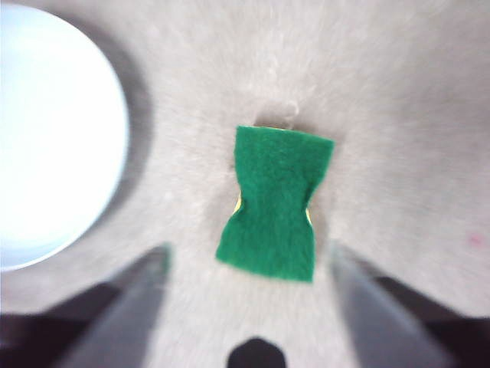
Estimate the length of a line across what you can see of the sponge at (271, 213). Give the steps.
Real size: about 9.7 cm
Edges: (262, 275), (285, 129)
Apparent size = sqrt((285 - 262)^2 + (275 - 129)^2) = 148 px
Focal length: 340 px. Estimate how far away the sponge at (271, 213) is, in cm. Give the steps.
Distance = focal length * real size / apparent size = 340 * 9.7 / 148 = 22.3 cm
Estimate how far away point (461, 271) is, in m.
0.245
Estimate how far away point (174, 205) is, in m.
0.267
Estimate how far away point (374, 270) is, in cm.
10.7
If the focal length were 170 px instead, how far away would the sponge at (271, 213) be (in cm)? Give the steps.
Distance = focal length * real size / apparent size = 170 * 9.7 / 148 = 11.1 cm
